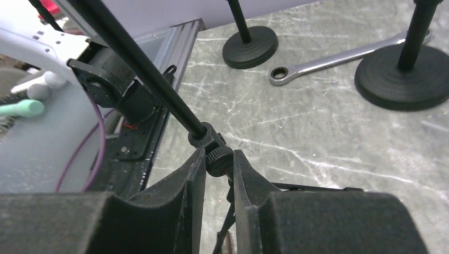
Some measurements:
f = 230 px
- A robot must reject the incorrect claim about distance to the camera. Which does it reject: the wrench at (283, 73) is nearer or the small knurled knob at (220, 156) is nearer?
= the wrench is nearer
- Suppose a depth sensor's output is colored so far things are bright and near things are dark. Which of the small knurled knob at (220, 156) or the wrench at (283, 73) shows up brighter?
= the wrench
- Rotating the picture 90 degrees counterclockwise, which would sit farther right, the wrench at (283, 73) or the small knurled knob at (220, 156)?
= the small knurled knob
